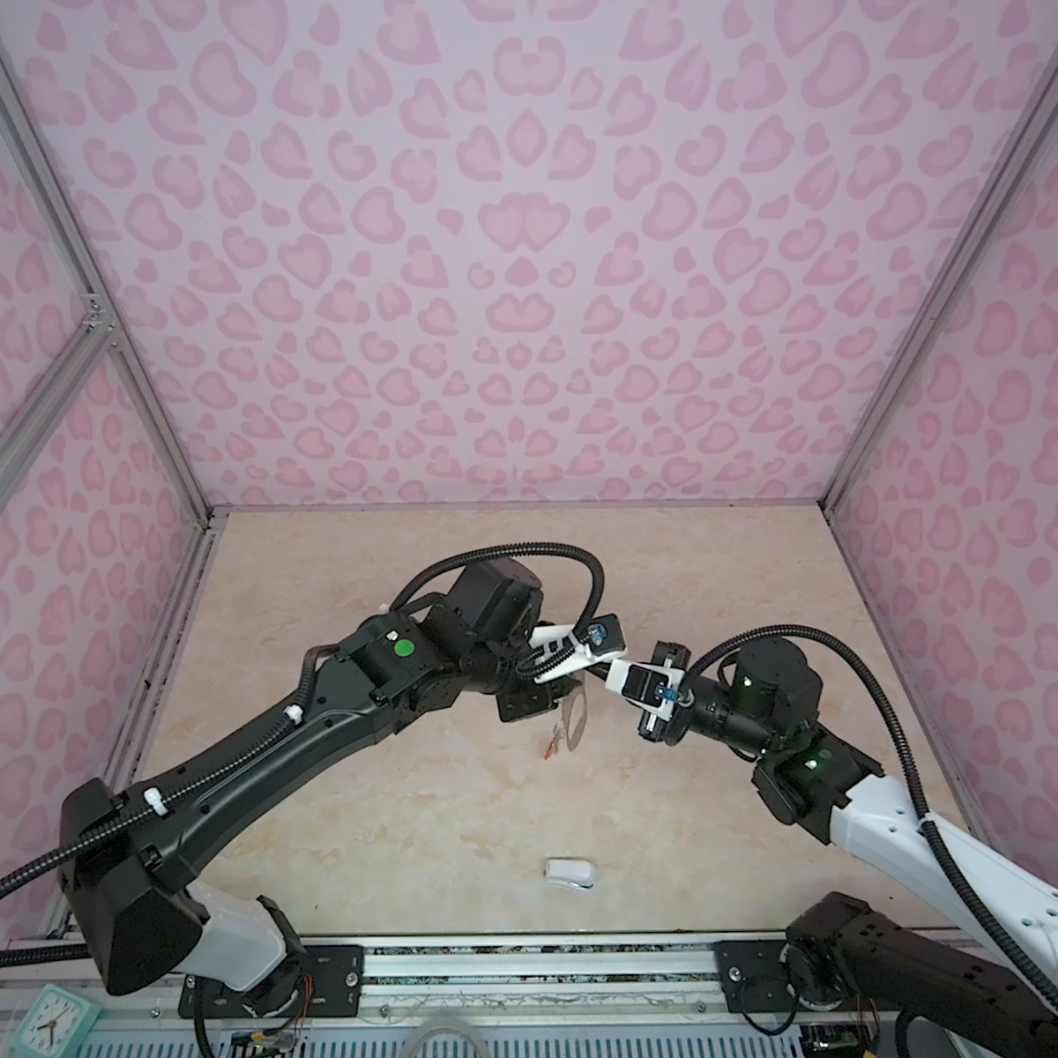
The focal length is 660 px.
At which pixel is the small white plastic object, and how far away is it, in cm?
(563, 871), 81.0 cm
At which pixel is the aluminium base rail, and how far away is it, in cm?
(753, 972), 74.8 cm
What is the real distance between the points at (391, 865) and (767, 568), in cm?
77.8
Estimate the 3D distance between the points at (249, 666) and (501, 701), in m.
0.535
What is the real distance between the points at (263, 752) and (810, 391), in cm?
101.8
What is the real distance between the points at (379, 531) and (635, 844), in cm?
66.7
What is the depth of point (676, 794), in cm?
88.9
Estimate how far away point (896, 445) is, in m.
1.087
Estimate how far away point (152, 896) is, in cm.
39.2
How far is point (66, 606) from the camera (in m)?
0.897
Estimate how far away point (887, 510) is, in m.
1.110
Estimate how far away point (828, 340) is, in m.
1.011
